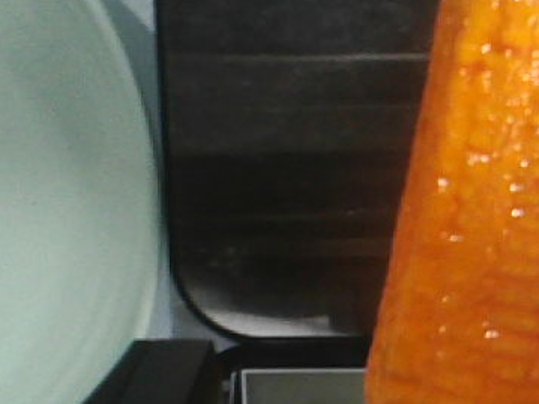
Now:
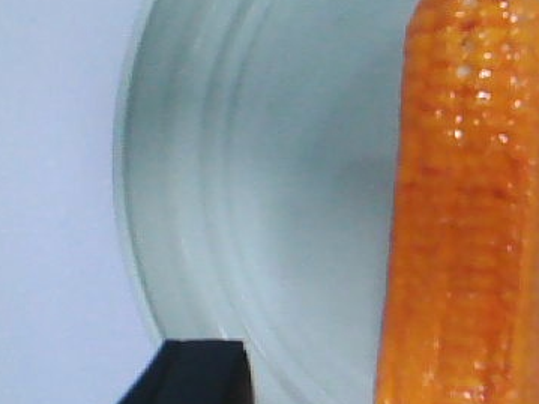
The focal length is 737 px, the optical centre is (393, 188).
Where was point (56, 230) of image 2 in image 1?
out of view
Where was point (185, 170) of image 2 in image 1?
out of view
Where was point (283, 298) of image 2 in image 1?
out of view
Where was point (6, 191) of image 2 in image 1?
out of view
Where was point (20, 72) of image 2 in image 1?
out of view
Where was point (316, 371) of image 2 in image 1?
out of view
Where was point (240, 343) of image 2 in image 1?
on the gripper
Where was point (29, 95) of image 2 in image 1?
out of view
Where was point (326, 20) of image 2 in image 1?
out of view
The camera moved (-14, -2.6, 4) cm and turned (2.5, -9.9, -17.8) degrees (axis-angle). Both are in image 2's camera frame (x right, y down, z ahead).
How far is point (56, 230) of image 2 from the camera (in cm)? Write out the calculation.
Match in image 1: out of view, so can't triangulate
Depth by eye ≈ 22.7 cm
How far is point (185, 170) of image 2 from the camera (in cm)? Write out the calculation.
Match in image 1: out of view, so can't triangulate
Depth by eye ≈ 19.5 cm
